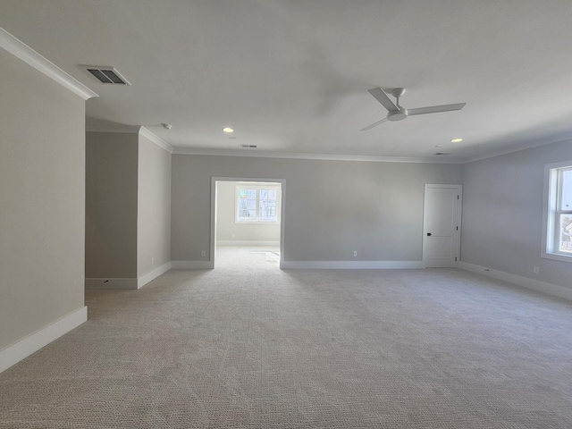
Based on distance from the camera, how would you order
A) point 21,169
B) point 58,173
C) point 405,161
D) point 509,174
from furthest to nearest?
point 405,161 → point 509,174 → point 58,173 → point 21,169

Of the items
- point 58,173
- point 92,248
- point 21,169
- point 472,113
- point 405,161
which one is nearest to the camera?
point 21,169

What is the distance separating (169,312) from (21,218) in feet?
5.92

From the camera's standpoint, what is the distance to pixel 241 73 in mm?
2354

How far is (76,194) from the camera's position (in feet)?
9.22

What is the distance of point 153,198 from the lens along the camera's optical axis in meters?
4.75

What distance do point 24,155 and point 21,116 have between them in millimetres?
317

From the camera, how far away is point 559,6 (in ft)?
5.00

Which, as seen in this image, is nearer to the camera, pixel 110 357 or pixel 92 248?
pixel 110 357

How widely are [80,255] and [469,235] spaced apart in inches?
288

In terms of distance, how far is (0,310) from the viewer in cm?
199

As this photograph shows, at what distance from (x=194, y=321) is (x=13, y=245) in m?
1.78

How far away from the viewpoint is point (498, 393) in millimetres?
1907

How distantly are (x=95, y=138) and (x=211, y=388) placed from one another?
4148mm

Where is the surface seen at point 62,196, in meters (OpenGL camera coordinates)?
(-2.26, 0.19, -2.61)

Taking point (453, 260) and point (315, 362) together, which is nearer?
point (315, 362)

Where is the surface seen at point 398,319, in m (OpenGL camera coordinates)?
(1.39, -1.30, -3.19)

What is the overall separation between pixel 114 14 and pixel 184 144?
368 cm

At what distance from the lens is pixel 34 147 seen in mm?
2291

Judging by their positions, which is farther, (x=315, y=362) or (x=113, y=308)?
(x=113, y=308)

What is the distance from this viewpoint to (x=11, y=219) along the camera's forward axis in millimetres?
2082

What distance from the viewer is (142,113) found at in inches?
136

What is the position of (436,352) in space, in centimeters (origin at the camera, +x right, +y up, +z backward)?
(143, -131, -245)
